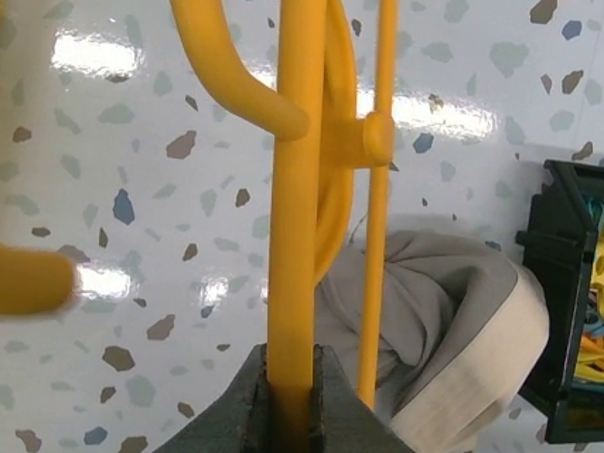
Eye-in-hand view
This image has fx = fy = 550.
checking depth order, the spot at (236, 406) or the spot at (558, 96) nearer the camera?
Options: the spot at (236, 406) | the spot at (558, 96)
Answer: the spot at (236, 406)
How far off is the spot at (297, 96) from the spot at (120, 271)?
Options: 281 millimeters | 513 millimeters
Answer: 281 millimeters
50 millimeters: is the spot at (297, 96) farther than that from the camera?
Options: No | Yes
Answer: Yes
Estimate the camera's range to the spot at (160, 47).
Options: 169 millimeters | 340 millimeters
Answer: 340 millimeters
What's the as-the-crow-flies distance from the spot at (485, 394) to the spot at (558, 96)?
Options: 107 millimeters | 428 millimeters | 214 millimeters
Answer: 214 millimeters
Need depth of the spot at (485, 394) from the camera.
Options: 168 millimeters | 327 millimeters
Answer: 327 millimeters
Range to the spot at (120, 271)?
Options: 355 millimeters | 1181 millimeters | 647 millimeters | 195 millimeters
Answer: 355 millimeters
